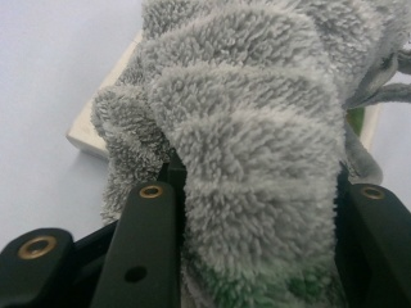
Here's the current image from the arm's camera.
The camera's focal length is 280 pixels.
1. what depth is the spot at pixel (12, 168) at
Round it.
14 centimeters
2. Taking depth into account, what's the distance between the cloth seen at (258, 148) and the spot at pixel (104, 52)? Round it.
13 centimeters
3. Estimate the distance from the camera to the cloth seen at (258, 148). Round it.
7 centimeters
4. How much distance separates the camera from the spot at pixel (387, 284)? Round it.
5 centimeters
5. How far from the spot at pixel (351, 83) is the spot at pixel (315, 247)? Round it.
5 centimeters
